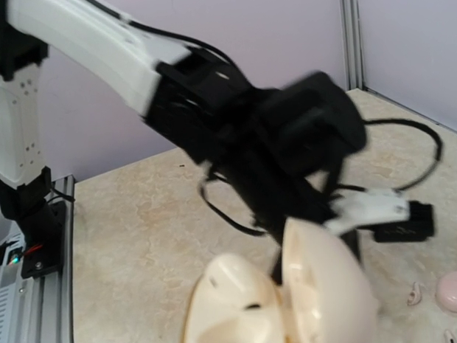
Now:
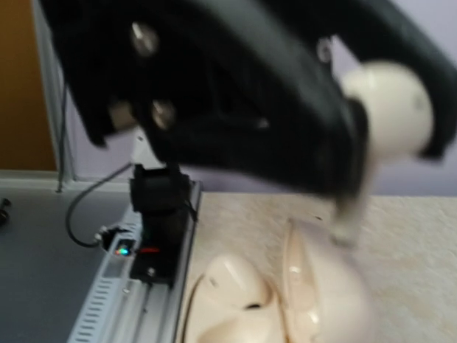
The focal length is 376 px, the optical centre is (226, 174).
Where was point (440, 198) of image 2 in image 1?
hidden
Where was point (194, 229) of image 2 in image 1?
[73, 216]
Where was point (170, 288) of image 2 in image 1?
[61, 274]
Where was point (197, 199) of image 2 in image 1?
[72, 191]
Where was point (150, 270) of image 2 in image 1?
[38, 264]
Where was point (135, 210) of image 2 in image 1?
[5, 217]
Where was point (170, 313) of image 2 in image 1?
[64, 294]
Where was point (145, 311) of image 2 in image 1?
[43, 301]
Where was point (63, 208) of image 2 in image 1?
out of view
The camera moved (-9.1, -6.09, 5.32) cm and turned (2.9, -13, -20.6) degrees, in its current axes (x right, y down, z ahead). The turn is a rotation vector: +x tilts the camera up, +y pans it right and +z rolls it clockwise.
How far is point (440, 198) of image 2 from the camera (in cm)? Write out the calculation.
In image 1: hidden, so can't triangulate
Depth: about 74.9 cm
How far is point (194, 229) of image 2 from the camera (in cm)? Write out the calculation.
In image 1: (73, 216)
Lens distortion: too large to triangulate
Depth: about 65.5 cm
